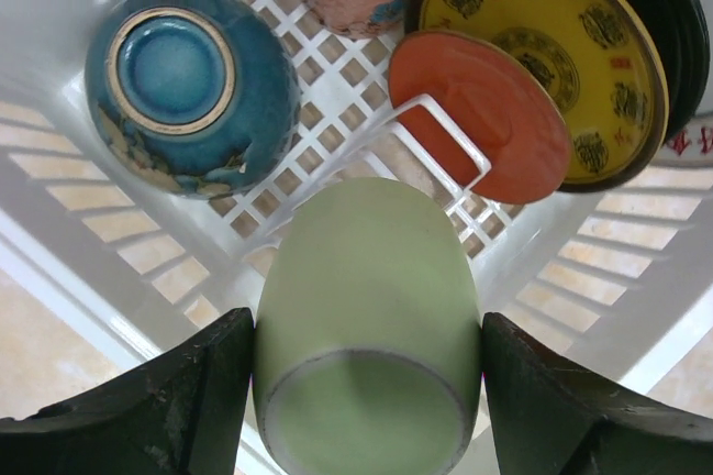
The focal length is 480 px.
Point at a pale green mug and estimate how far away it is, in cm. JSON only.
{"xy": [367, 275], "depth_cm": 12.8}
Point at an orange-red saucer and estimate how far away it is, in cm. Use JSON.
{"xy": [480, 110], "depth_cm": 25.6}
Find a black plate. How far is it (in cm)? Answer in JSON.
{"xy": [678, 55], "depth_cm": 19.5}
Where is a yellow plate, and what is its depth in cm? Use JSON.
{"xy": [595, 77], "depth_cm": 22.4}
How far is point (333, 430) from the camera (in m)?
0.120
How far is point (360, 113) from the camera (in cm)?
31.1
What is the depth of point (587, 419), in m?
0.075
